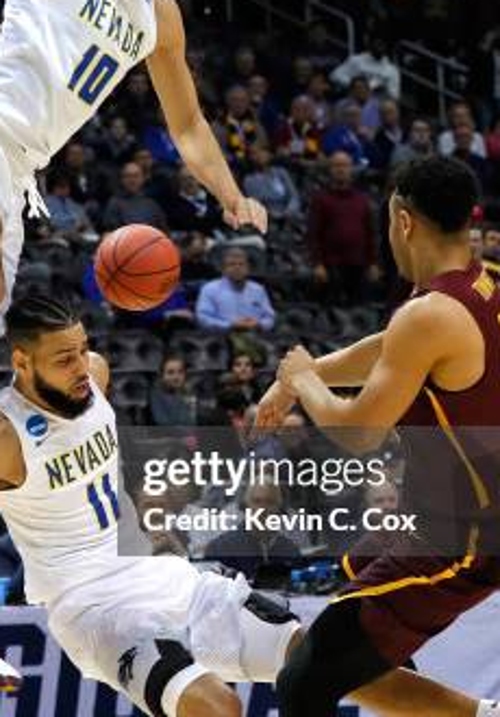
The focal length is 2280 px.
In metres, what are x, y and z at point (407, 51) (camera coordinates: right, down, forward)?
(1.49, -2.91, 21.52)

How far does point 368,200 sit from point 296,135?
1983 mm

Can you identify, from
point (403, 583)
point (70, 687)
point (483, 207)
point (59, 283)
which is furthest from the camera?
point (483, 207)

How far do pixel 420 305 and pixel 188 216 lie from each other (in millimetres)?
9474

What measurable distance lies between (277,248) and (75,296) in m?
2.58

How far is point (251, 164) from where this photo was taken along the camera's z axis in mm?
17413

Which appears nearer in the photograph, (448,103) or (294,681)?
(294,681)

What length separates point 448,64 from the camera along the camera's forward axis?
21221 millimetres

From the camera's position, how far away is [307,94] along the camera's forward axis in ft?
62.2

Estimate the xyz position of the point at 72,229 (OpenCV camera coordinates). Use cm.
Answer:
(-122, -89, 1563)

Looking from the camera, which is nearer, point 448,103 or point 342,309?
point 342,309

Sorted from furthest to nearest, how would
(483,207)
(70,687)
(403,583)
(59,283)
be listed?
(483,207)
(59,283)
(70,687)
(403,583)

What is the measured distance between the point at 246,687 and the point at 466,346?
5.71 meters

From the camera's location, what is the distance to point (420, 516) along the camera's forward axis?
22.9ft

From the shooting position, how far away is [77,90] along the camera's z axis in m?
6.87

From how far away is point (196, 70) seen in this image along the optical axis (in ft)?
62.0

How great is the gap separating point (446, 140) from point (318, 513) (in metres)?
6.50

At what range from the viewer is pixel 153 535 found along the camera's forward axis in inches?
475

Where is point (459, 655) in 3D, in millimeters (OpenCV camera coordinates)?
(1150, 1627, 12602)

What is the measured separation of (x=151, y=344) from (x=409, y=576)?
8.12 metres

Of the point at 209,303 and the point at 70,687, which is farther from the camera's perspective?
the point at 209,303

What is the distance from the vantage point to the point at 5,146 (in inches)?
267

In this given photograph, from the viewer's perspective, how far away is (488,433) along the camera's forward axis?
22.3 feet
